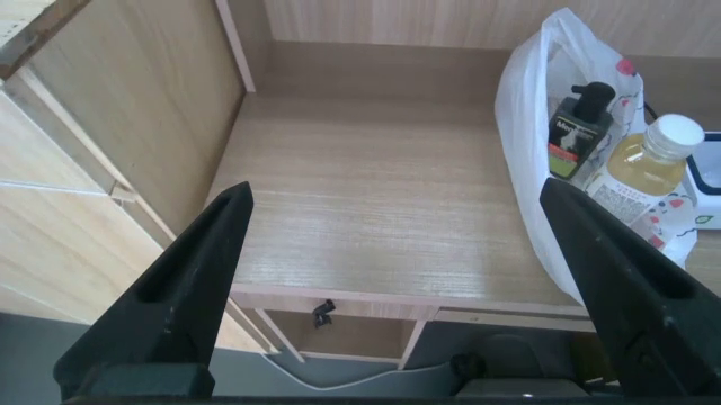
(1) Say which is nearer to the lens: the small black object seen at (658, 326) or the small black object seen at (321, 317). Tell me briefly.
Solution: The small black object seen at (658, 326) is closer to the camera.
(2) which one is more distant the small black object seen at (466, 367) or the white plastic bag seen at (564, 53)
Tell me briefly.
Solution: The small black object, it's more distant.
